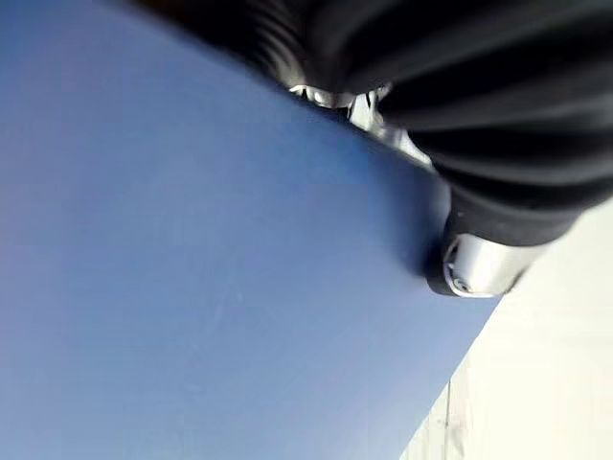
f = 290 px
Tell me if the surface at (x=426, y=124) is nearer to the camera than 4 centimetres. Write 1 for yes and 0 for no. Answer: 0
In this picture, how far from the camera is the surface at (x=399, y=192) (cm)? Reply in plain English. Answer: Roughly 9.3 centimetres.
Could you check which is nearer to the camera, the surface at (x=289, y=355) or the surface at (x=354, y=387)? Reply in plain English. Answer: That's the surface at (x=289, y=355).
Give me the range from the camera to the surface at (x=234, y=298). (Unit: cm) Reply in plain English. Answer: That's 7.6 centimetres.
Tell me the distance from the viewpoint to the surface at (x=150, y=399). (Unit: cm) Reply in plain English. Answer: Looks like 7.4 centimetres.
